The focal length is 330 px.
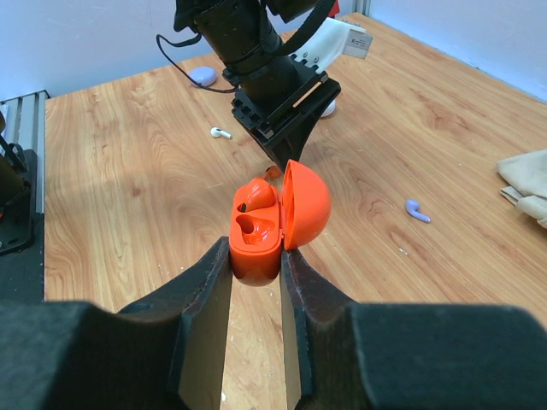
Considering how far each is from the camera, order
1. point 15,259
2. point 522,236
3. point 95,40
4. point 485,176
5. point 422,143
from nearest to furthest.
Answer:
point 522,236
point 15,259
point 485,176
point 422,143
point 95,40

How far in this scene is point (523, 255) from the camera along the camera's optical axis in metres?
0.327

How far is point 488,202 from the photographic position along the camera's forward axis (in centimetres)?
37.4

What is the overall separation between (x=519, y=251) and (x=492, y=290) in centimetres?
6.0

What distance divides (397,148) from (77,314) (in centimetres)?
46.6

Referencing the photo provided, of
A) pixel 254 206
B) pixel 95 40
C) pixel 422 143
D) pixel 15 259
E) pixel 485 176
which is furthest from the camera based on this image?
pixel 95 40

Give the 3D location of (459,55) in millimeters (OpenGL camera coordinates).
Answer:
(357, 278, -623)

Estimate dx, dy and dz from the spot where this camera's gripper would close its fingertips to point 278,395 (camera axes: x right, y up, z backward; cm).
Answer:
(1.2, -13.4, -11.4)

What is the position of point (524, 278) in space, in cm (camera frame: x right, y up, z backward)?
(24.0, -7.1, -31.1)

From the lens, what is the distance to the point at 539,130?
17.76 inches

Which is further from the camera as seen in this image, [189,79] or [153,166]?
[189,79]

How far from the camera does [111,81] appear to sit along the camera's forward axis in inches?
25.61

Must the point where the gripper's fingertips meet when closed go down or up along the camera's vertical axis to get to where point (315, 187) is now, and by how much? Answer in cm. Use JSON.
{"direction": "up", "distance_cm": 2.5}

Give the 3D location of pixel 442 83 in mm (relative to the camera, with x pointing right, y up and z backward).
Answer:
(287, 200, -551)

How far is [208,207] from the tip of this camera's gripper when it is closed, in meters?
0.266

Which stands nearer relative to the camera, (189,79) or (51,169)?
(51,169)

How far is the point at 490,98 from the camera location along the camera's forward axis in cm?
51.0

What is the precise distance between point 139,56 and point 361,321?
76.4 centimetres

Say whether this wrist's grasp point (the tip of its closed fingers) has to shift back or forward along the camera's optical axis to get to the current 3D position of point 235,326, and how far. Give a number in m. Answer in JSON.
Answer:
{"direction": "forward", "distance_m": 0.154}

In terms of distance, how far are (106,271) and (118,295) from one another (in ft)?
0.119

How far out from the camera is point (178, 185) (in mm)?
436

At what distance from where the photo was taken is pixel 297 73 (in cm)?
33.1

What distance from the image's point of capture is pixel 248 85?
31.8 cm

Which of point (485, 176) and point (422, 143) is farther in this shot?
point (422, 143)

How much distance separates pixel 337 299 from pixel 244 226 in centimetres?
6.5

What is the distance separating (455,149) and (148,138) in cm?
44.2

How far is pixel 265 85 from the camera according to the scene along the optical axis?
317 mm
